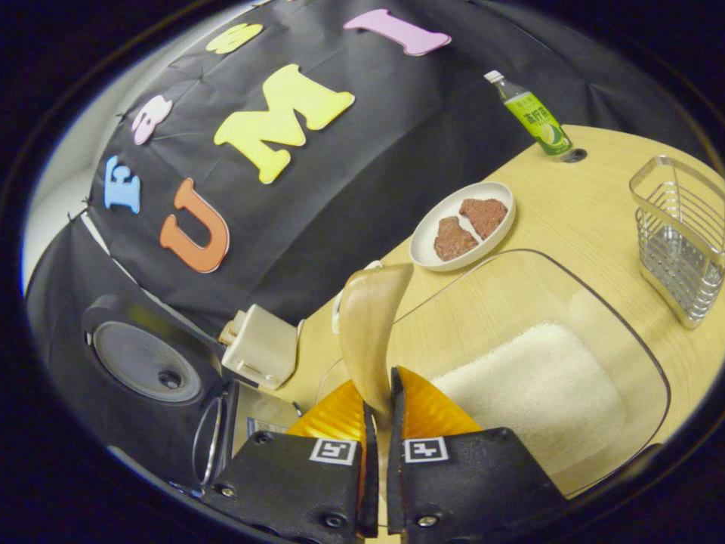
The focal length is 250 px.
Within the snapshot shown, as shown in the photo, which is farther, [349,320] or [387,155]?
[387,155]

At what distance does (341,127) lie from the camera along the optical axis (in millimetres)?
496

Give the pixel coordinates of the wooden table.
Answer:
(591, 204)

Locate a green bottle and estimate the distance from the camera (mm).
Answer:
[533,117], 224 mm

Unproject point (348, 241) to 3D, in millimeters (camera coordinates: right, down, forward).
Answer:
(-38, -92, 641)

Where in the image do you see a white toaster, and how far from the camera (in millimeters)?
(259, 348), 476 millimeters

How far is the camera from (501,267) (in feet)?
0.874

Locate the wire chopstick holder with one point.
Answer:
(684, 238)

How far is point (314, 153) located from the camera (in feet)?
1.757

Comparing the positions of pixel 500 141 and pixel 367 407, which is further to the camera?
pixel 500 141

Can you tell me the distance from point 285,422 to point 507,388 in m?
0.247

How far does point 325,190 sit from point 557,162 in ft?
1.725

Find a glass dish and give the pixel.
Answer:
(578, 290)

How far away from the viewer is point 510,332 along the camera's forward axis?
0.201 m

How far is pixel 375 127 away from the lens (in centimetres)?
48.8

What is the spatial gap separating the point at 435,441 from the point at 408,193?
0.589 m

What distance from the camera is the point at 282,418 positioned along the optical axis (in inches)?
9.19

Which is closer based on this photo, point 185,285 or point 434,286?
point 434,286

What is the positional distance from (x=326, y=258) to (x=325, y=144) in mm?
349

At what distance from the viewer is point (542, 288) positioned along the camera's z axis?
0.656 feet

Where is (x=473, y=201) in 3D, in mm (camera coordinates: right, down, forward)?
(199, -146, 389)

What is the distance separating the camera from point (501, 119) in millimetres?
424

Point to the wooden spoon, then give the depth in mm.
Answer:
(365,329), 89 mm
